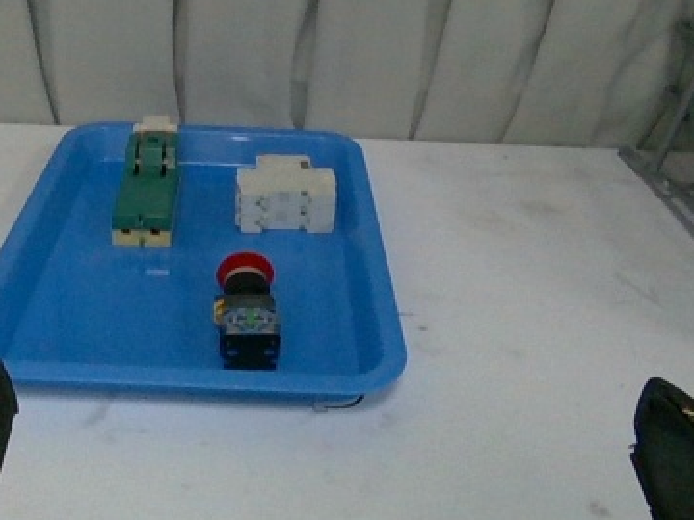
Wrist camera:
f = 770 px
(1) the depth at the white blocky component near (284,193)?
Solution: About 59.1 centimetres from the camera.
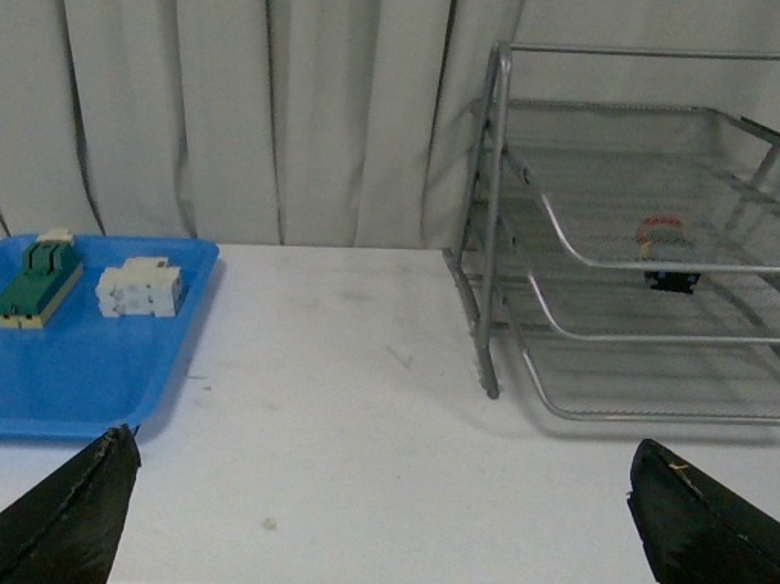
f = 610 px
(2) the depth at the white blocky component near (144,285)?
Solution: About 58.8 centimetres from the camera.
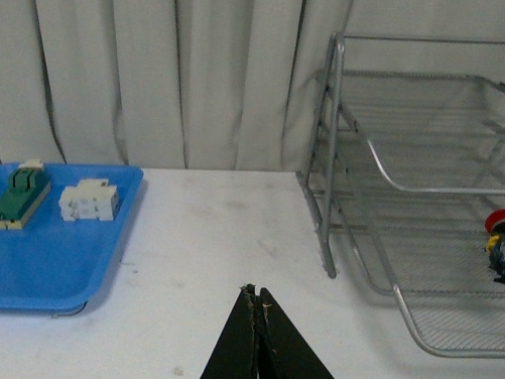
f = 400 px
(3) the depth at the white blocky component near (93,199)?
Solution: About 56.5 centimetres from the camera.
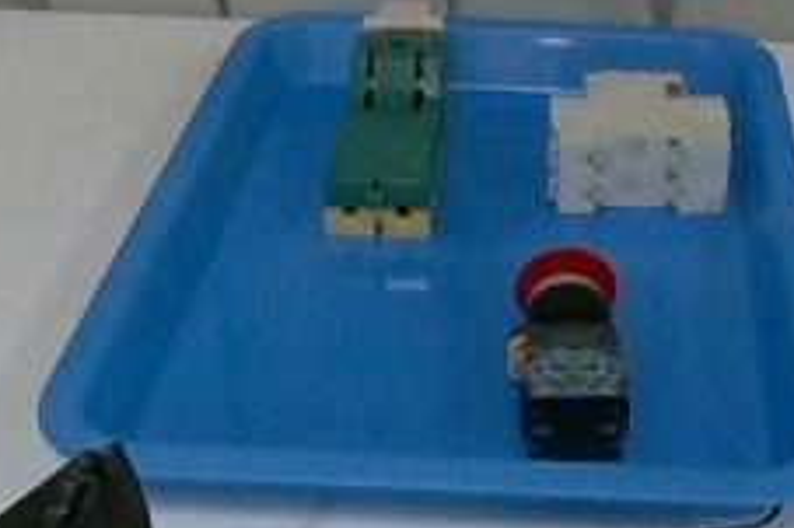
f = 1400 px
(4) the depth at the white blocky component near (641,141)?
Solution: About 59.2 centimetres from the camera.
